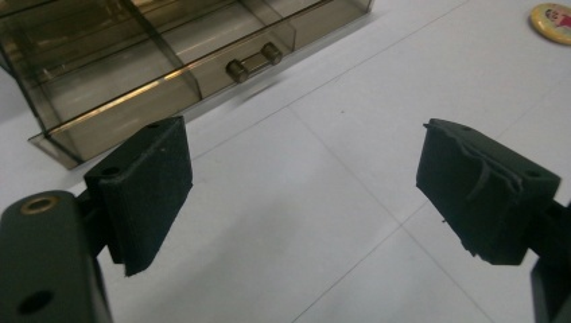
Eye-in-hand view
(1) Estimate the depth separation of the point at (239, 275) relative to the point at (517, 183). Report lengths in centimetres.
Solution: 6.7
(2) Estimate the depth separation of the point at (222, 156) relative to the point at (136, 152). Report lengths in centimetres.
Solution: 8.6
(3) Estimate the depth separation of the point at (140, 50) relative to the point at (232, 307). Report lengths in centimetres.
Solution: 7.0
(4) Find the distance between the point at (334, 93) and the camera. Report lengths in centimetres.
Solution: 18.4
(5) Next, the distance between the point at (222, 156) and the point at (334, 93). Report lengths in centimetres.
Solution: 8.0
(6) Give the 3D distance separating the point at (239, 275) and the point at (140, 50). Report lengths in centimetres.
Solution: 16.1
